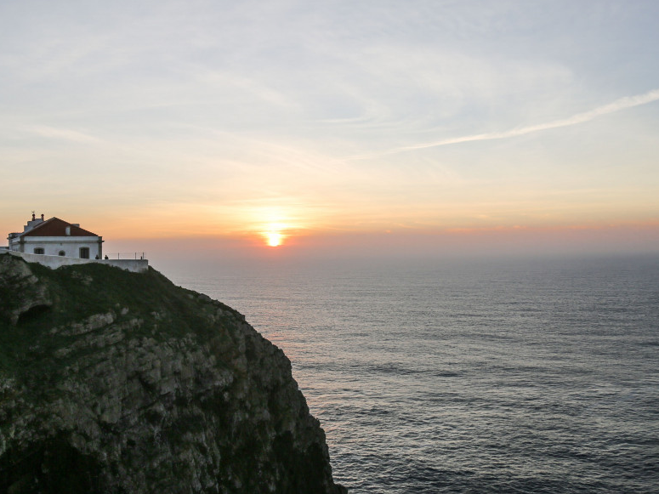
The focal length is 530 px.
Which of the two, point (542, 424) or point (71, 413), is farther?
point (542, 424)

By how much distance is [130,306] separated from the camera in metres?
39.5

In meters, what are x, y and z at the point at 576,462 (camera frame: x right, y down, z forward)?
(23.75, 21.08, 56.63)

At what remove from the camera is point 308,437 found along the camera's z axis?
46.7 m

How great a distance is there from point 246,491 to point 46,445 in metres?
15.7

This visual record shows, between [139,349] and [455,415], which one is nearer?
[139,349]

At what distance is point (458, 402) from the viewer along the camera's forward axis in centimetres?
7303

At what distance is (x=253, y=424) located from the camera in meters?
41.8

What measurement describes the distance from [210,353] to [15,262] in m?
15.8

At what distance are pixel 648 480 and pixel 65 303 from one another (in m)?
53.0

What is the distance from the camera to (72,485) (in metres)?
26.9

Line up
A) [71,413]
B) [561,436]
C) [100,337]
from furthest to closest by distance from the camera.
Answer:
[561,436] → [100,337] → [71,413]

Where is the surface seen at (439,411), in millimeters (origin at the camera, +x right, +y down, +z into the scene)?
(13350, 20553, 70099)

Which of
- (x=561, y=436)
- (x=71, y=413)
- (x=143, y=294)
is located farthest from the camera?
(x=561, y=436)

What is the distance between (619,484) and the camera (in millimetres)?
52790

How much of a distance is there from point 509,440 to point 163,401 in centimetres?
4190

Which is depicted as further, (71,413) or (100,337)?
(100,337)

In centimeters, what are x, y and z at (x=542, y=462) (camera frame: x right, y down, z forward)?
(2060, 2126, 5667)

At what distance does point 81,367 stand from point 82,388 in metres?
1.60

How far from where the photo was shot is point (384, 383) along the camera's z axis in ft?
268

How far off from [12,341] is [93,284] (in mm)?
10105

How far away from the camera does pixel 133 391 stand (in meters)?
32.9

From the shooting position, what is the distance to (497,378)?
3273 inches
